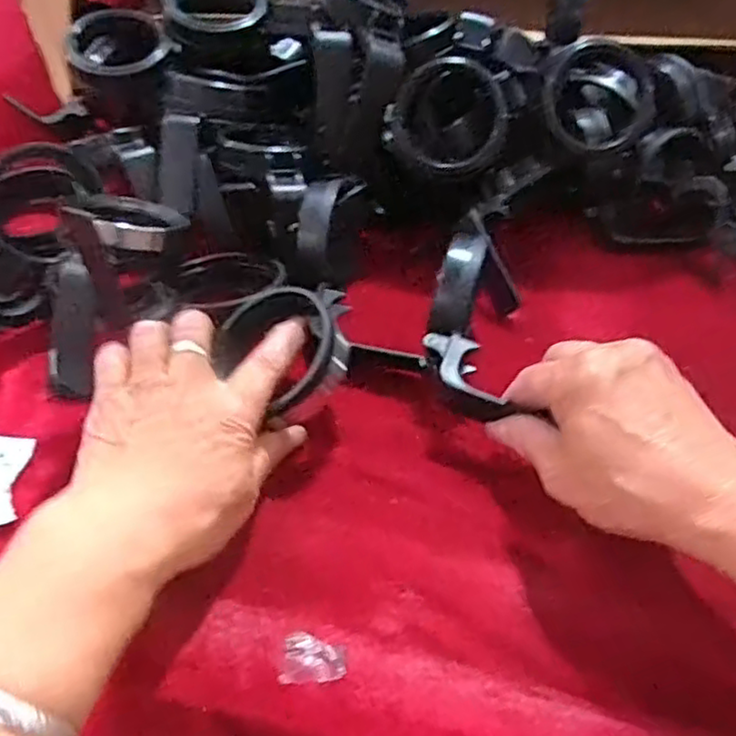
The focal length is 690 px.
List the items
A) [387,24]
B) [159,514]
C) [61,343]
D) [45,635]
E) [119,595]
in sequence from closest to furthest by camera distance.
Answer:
[45,635] → [119,595] → [159,514] → [61,343] → [387,24]

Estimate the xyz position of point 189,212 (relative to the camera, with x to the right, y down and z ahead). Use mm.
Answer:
(-114, -100, 443)

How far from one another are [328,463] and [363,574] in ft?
0.198

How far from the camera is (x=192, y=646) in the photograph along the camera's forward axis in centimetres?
28.4

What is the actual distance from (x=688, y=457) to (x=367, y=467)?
15.1 cm

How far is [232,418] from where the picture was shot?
31.0cm

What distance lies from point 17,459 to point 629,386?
287 mm

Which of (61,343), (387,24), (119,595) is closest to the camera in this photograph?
(119,595)

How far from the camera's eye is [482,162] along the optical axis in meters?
0.439

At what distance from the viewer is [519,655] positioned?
288 millimetres

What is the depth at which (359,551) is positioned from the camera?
1.054ft

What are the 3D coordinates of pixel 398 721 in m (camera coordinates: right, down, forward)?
(0.012, 0.137, 0.269)

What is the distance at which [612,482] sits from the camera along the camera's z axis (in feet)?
0.858

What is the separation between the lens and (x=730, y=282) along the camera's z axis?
466mm

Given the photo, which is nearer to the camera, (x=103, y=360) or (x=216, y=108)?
(x=103, y=360)

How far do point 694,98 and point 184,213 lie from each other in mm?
359

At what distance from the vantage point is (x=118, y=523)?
252 mm

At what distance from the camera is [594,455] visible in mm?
266

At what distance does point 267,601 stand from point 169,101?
0.330 m

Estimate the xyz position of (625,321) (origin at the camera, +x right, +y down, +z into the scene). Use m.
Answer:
(0.171, -0.031, 0.458)

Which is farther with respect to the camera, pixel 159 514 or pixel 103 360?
pixel 103 360

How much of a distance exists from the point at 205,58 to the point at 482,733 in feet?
1.452

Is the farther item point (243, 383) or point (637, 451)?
point (243, 383)
